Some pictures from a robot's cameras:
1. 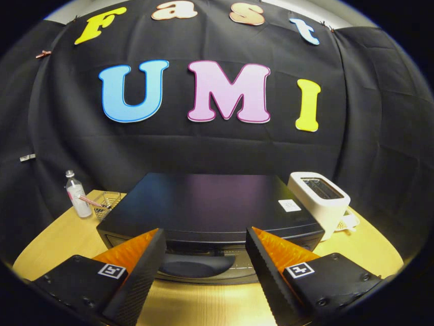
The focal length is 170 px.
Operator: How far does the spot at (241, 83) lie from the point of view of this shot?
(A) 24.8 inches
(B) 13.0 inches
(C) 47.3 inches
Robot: A
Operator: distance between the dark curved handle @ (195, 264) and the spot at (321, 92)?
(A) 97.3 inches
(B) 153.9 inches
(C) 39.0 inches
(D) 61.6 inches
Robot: C
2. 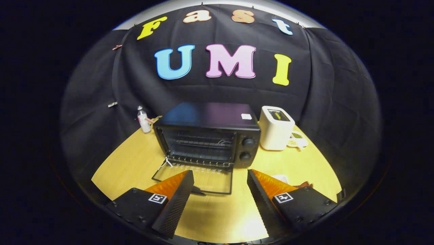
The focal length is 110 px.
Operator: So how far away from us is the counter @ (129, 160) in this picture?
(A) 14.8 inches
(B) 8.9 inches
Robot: A
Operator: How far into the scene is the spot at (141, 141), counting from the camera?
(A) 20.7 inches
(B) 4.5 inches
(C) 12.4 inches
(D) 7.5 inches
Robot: A
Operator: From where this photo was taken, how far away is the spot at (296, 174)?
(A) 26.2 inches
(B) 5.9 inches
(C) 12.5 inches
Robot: C
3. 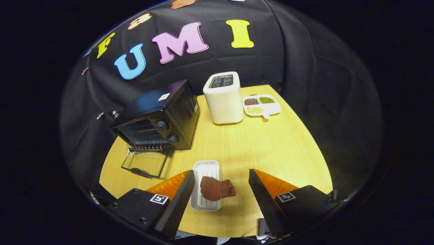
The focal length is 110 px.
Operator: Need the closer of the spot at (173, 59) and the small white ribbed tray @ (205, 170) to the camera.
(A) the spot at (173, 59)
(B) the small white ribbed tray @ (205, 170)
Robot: B
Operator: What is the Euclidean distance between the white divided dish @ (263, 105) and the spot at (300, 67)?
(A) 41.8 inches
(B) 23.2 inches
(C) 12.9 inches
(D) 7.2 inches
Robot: B
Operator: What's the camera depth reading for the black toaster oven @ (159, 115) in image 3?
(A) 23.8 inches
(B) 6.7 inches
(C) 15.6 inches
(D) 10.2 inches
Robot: D
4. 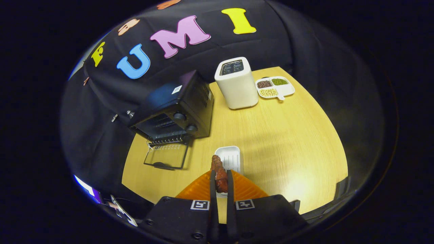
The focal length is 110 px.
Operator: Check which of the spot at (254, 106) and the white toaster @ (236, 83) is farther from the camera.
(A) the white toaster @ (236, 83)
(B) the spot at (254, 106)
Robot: B
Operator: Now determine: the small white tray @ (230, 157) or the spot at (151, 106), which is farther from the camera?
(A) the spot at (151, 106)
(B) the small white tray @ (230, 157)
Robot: A
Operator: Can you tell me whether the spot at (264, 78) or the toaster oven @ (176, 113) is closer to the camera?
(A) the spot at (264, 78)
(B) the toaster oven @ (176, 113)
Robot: B
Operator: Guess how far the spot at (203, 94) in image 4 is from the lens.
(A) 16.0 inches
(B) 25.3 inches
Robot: A
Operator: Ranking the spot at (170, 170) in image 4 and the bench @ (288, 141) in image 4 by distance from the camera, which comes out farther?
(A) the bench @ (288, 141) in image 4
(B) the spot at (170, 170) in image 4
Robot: B
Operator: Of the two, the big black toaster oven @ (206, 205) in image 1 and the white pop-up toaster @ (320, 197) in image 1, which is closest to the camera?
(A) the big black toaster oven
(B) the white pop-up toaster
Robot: A
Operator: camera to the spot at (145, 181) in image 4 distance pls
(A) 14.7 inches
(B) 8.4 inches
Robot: A
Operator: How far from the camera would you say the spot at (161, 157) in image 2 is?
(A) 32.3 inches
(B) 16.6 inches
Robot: B
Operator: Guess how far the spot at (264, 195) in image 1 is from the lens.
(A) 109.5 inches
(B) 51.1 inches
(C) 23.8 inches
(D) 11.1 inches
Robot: D
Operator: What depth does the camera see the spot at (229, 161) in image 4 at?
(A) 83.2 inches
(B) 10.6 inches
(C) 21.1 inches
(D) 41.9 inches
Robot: B
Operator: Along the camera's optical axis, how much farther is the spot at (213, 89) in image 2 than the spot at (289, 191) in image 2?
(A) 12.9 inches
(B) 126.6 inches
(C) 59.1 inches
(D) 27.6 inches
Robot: D
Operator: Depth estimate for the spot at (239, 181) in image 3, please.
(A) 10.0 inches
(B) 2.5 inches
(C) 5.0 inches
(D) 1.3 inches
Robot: A
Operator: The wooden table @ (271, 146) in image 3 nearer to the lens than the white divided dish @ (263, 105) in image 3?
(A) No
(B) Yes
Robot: B
